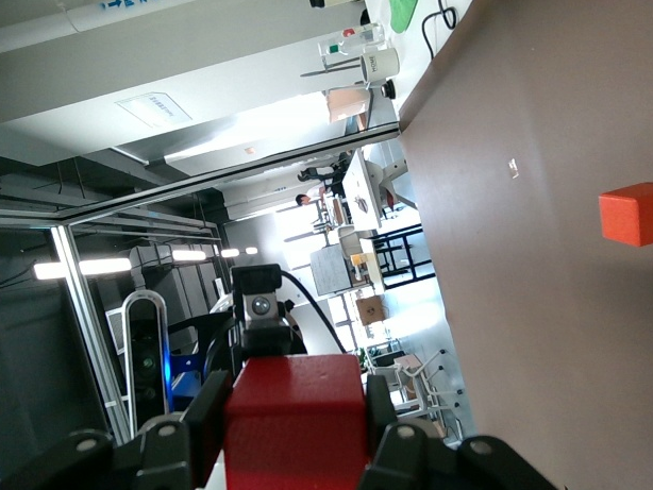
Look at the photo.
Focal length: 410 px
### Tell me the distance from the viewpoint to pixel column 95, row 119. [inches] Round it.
105

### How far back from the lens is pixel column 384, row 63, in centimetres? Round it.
120

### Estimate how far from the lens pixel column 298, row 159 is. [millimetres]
1362

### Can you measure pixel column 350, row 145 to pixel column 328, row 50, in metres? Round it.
0.34

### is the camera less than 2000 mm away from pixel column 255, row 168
Yes

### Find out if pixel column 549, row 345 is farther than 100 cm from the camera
No

